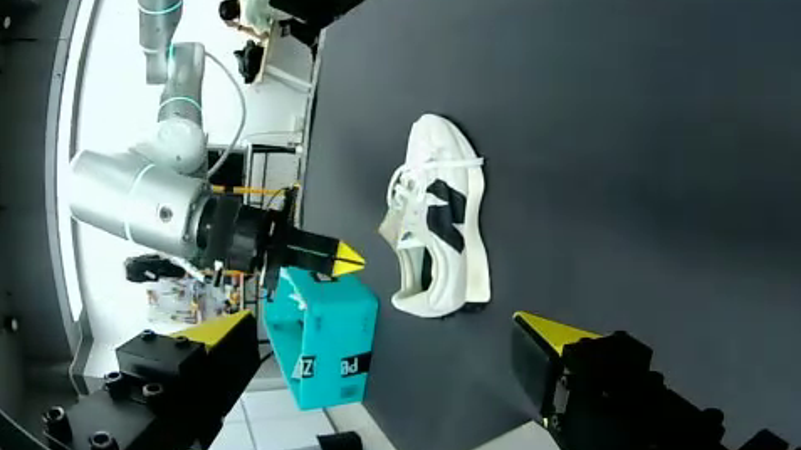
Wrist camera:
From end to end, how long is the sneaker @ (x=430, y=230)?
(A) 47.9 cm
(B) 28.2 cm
B
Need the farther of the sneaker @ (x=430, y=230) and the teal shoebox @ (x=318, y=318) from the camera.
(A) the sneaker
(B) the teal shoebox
B
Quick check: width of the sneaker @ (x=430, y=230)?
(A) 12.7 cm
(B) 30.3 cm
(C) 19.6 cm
A
